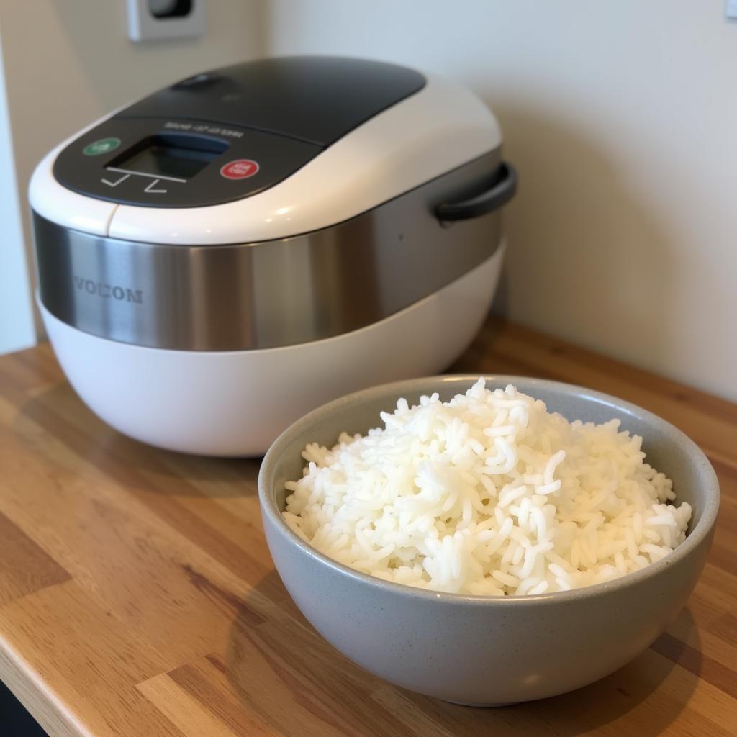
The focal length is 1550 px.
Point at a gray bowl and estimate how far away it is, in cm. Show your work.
Location: (487, 622)
Opposite edges: (277, 567), (697, 575)
Apparent span = √((697 − 277)² + (575 − 567)²) = 420 px
True span ≈ 17.6 cm
Distance from the camera = focal length × true span ÷ apparent span = 1550 × 17.6 ÷ 420 = 65.0 cm
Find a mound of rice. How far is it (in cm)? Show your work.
Location: (487, 496)
Opposite edges: (286, 488), (687, 505)
Apparent span = √((687 − 286)² + (505 − 488)²) = 401 px
True span ≈ 17.6 cm
Distance from the camera = focal length × true span ÷ apparent span = 1550 × 17.6 ÷ 401 = 68.0 cm
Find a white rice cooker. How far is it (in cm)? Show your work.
Location: (266, 245)
Opposite edges: (44, 322), (502, 163)
Apparent span = √((502 − 44)² + (322 − 163)²) = 485 px
True span ≈ 25.9 cm
Distance from the camera = focal length × true span ÷ apparent span = 1550 × 25.9 ÷ 485 = 82.8 cm
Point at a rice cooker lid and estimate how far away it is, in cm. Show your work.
Location: (230, 129)
Opposite edges: (59, 180), (419, 73)
Apparent span = √((419 − 59)² + (180 − 73)²) = 376 px
True span ≈ 20.8 cm
Distance from the camera = focal length × true span ÷ apparent span = 1550 × 20.8 ÷ 376 = 85.7 cm
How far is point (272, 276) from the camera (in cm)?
79.8
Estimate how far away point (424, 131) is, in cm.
86.1
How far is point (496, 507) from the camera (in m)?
0.667
